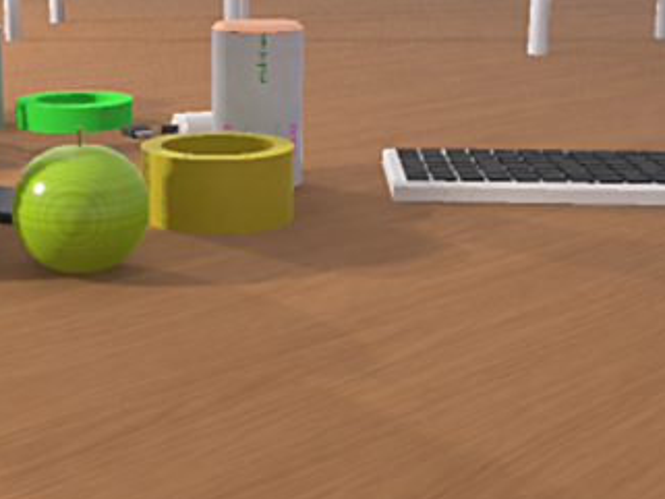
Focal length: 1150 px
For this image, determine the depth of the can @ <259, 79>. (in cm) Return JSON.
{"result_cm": 79.8}
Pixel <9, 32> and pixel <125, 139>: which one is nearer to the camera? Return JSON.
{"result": "pixel <125, 139>"}
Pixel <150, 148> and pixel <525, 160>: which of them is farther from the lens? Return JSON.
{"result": "pixel <525, 160>"}
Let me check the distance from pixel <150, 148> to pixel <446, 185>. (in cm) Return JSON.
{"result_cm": 21.0}
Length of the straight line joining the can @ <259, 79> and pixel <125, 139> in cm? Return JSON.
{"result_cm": 27.1}
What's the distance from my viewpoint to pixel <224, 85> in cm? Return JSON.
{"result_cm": 80.8}
